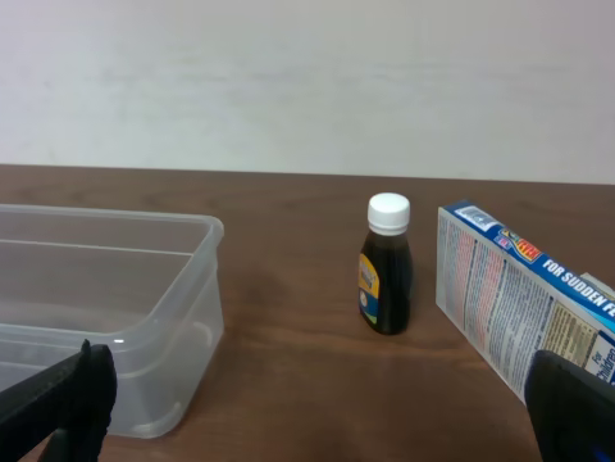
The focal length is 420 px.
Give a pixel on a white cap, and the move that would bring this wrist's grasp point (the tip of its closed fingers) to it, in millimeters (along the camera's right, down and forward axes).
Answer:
(388, 213), offset (54, -46, 193)

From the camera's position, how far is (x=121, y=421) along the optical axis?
0.262m

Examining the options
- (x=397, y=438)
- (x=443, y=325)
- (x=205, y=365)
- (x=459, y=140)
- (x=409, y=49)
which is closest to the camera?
(x=397, y=438)

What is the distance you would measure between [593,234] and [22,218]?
563 millimetres

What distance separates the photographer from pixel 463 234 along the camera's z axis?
0.951 ft

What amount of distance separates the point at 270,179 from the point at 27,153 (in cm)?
42.6

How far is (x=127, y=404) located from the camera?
248 millimetres

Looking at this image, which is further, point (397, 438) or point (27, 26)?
point (27, 26)

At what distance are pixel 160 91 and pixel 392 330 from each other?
1.576ft

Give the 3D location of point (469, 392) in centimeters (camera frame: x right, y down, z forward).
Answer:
(11.3, 11.2, 28.5)

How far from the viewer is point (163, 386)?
0.839ft

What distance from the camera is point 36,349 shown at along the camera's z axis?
0.725 feet

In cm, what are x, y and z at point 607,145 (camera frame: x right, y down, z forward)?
(40.1, -11.4, 53.7)

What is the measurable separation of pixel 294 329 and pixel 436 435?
0.445 feet

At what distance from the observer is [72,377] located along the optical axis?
3.20 inches

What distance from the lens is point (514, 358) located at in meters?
0.269

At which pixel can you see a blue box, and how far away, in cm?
(555, 320), 22.3 cm

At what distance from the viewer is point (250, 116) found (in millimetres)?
598

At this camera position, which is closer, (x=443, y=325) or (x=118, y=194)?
(x=443, y=325)
